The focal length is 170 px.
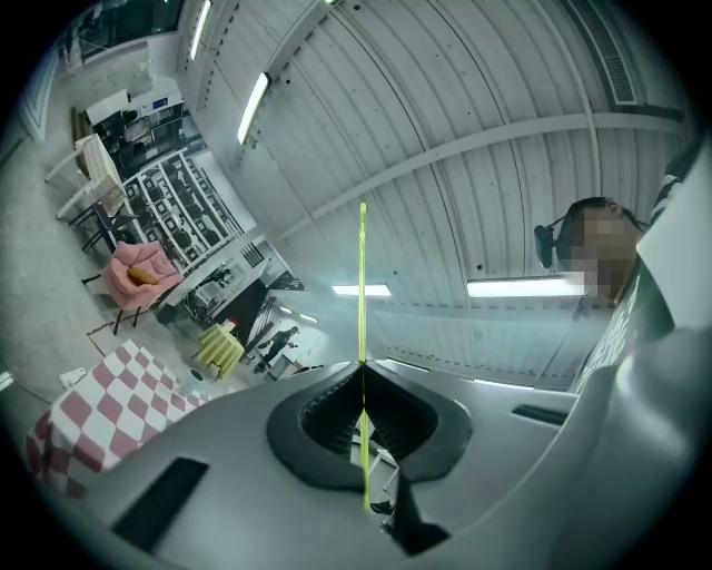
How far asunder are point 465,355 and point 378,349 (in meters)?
2.359

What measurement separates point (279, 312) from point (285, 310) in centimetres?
27.6

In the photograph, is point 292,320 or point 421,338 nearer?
point 421,338

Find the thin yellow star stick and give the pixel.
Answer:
(363,277)

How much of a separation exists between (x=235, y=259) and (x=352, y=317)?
23.188 ft

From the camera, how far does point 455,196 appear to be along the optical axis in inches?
54.15

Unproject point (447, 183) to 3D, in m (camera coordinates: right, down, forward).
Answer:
(0.850, -0.928, 1.333)

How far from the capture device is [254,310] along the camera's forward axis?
259.41 inches

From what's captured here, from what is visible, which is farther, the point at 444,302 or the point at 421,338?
the point at 421,338

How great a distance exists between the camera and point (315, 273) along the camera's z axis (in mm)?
3987

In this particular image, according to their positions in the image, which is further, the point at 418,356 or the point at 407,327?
the point at 418,356

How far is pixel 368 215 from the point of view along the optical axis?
2.079m

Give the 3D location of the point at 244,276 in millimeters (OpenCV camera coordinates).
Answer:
(-4650, -221, 6183)

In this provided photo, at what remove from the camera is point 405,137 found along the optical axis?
123.9 cm

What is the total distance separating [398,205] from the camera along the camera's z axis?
5.816 feet

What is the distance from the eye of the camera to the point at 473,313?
2063 millimetres

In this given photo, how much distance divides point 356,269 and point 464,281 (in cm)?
176.3

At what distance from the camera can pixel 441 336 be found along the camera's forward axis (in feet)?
9.696
